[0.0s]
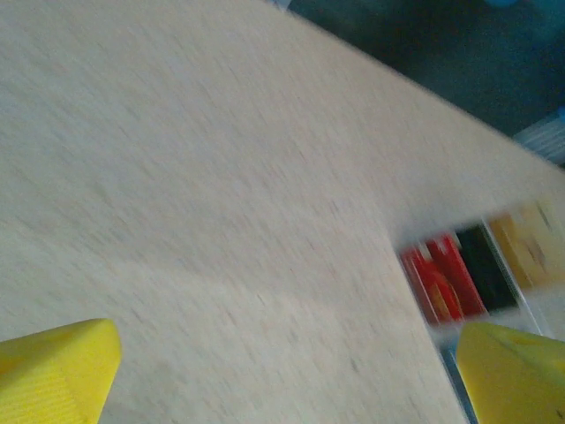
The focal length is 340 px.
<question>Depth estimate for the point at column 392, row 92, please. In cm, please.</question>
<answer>~50.8 centimetres</answer>
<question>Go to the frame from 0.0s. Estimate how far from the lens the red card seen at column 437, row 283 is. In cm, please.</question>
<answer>~36.0 centimetres</answer>
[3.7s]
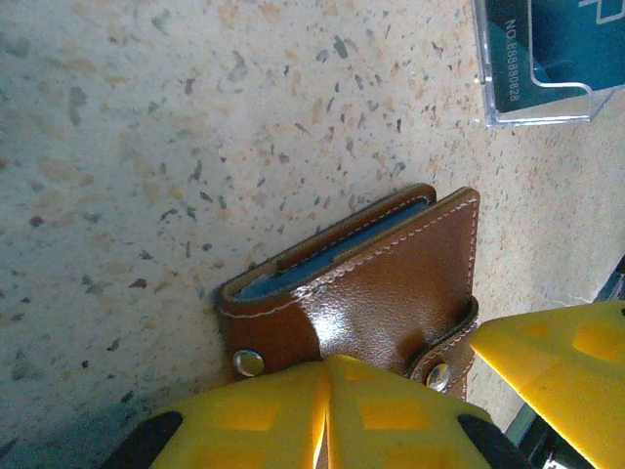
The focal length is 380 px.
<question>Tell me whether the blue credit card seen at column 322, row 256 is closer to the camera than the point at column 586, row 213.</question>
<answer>yes</answer>
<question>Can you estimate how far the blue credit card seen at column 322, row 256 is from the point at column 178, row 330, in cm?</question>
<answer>~3.4 centimetres</answer>
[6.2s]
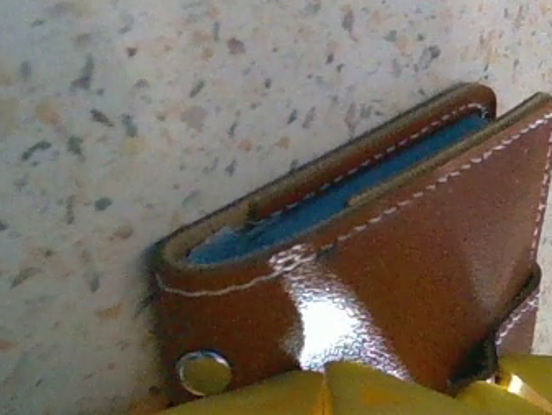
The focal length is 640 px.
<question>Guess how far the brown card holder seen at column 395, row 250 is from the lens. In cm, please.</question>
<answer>~8.9 centimetres</answer>
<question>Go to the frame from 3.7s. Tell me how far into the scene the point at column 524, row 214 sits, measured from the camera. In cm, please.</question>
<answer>~19.4 centimetres</answer>
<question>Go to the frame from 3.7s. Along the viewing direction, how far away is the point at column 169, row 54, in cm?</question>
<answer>~5.9 centimetres</answer>
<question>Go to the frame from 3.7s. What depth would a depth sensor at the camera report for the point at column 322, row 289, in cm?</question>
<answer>~7.9 centimetres</answer>
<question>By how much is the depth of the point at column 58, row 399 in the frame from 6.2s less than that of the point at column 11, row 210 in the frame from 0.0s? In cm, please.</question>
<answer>15.3 centimetres</answer>
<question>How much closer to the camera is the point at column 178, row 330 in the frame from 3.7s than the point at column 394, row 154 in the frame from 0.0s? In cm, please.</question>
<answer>38.1 centimetres</answer>
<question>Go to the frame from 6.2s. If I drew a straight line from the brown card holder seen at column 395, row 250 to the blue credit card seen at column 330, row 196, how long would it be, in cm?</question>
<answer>~1.2 centimetres</answer>
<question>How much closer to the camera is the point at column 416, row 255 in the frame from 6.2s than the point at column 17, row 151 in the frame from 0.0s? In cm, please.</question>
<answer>15.0 centimetres</answer>
